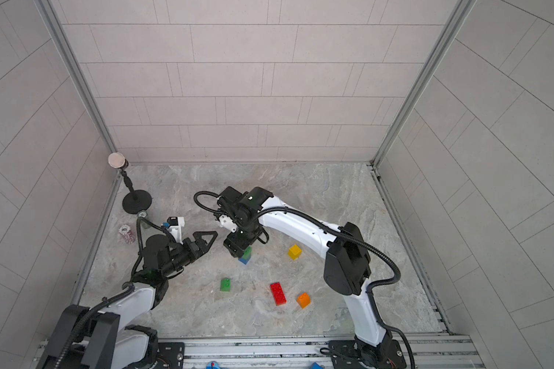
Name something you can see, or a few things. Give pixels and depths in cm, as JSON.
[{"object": "long red lego brick", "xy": [277, 289], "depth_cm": 84.2}, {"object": "pink white small cup", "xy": [129, 238], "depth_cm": 93.4}, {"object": "small green lego brick", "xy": [225, 285], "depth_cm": 84.6}, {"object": "orange square lego brick", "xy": [304, 300], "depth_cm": 82.2}, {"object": "black microphone stand", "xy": [138, 202], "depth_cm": 106.0}]
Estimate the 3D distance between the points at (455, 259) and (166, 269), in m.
0.834
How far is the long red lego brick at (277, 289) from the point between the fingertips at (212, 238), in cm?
25.8
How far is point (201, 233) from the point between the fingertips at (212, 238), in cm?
8.4
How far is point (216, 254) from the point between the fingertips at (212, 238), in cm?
12.8
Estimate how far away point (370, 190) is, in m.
1.119
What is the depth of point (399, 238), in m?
0.977
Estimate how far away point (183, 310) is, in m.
0.817
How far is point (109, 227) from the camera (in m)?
0.997
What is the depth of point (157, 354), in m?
0.730
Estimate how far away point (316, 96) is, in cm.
100.2
